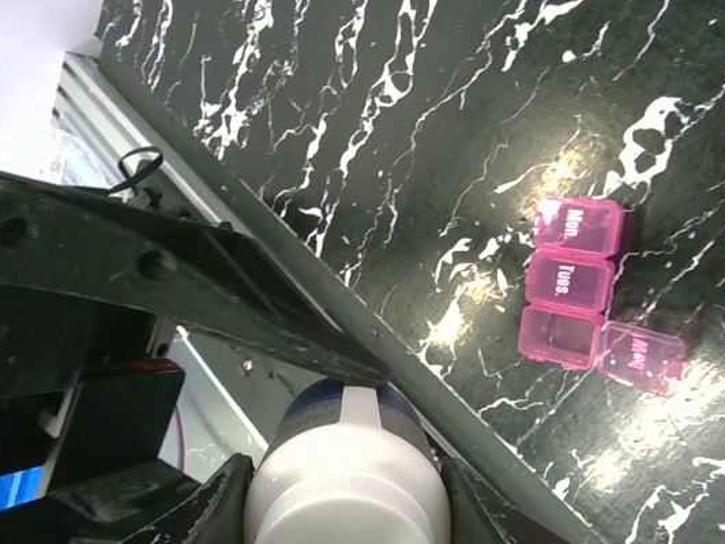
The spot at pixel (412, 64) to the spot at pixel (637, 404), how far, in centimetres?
About 23.5 centimetres.
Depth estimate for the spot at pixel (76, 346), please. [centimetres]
About 15.7 centimetres.
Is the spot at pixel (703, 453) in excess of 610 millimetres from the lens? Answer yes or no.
No.
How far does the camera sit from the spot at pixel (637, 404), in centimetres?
About 28.6 centimetres.
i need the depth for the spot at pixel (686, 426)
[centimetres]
About 27.2 centimetres.
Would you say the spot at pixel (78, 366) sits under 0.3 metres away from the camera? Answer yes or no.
Yes.
